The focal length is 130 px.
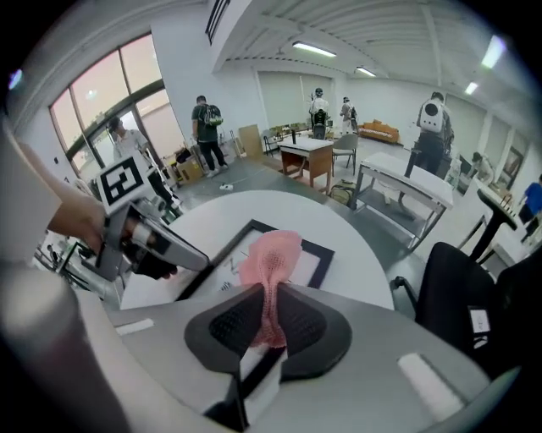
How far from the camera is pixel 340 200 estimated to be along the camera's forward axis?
133.7 centimetres

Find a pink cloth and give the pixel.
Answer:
[272, 259]

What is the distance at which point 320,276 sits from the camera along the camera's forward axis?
0.461ft

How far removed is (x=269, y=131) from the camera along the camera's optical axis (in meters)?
3.46

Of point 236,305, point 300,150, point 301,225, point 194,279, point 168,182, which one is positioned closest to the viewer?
point 236,305

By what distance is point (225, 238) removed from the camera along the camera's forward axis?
0.23 m

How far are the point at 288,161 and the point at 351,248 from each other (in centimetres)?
184.2

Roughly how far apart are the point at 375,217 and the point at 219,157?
2941 millimetres

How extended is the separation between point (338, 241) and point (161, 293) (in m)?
0.31

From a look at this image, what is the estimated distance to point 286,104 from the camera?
10.697 ft

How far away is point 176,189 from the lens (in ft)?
8.47

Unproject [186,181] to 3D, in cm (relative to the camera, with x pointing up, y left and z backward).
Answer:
(92.3, 190.6, -259.5)

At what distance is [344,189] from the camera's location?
129.6 centimetres

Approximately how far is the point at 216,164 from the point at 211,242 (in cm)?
304.0

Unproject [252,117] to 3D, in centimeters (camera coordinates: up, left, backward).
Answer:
(297.3, 46.6, -304.2)

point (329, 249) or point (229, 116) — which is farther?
point (229, 116)

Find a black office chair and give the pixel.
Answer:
[474, 287]

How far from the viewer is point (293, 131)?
1.31m

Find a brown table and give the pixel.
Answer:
(306,156)

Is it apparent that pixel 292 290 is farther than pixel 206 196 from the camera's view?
No
